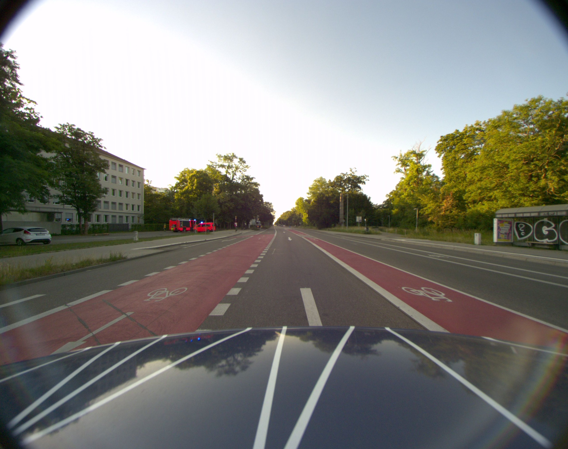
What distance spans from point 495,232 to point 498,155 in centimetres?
1795

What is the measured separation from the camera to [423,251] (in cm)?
1338

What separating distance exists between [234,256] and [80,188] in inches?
1359

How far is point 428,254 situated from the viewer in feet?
39.9

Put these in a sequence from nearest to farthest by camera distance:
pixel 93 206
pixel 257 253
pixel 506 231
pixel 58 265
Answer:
pixel 58 265, pixel 257 253, pixel 506 231, pixel 93 206

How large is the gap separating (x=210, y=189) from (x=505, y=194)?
63888 millimetres

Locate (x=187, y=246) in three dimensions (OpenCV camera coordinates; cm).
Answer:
(-816, 167, 1663)

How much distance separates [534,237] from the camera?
15197mm

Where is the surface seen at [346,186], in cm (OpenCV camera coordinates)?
(2008, -1306, 6510)

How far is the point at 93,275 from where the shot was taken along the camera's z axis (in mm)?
7384

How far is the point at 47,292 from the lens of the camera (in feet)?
18.0

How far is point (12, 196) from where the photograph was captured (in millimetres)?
14094

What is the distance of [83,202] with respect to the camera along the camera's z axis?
30442mm

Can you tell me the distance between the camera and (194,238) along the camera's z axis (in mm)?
23125

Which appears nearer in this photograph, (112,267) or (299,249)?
(112,267)

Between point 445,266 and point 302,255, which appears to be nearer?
point 445,266

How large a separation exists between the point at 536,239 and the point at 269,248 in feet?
63.2

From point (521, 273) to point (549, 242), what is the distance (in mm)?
11279

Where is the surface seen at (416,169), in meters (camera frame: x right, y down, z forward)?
(29.38, -12.84, 44.70)

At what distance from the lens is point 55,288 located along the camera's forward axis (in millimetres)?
5777

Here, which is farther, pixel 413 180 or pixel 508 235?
pixel 413 180

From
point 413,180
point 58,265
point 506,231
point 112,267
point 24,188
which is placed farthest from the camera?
point 413,180

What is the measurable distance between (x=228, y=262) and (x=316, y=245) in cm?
830
